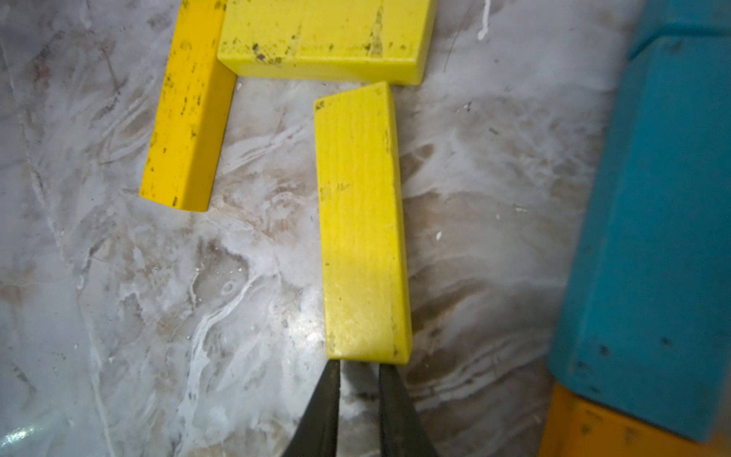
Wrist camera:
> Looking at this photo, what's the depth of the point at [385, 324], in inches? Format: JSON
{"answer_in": 3.3}
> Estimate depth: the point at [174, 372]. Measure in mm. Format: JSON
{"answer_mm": 130}
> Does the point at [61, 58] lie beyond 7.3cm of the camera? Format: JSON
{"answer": true}
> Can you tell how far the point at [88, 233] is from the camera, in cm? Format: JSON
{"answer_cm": 15.7}
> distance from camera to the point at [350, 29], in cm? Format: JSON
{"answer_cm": 9.3}
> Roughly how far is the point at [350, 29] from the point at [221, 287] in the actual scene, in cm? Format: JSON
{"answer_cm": 11.7}
